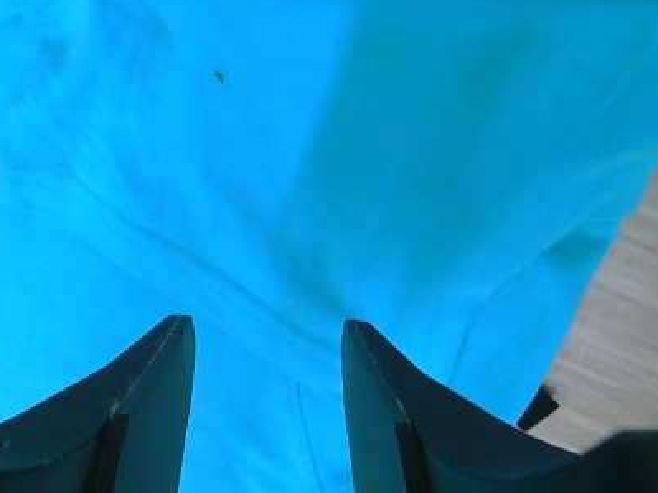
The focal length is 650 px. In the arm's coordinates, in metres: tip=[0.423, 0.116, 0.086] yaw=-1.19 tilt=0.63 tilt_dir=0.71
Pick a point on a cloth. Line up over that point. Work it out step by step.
Cloth: at (70, 103)
Going straight down, the gripper lands at: (316, 252)
Gap right in the picture ≈ -0.086 m
Gap up in the picture ≈ 0.047 m
Picture right, in the arm's axes = (cos(yaw), sin(yaw)) = (cos(-1.19), sin(-1.19)) = (0.372, -0.928)
Picture up, in the arm's axes = (-sin(yaw), cos(yaw)) = (0.928, 0.372)
Move = gap right * picture right + gap up * picture up = -0.086 * (0.372, -0.928) + 0.047 * (0.928, 0.372) = (0.012, 0.097) m
Goal = tip + move = (0.423, 0.116) + (0.012, 0.097) = (0.435, 0.213) m
Length of the move = sqrt(0.012^2 + 0.097^2) = 0.098 m
Lined up before the move (within 0.02 m)? 0.098 >= 0.02, so no
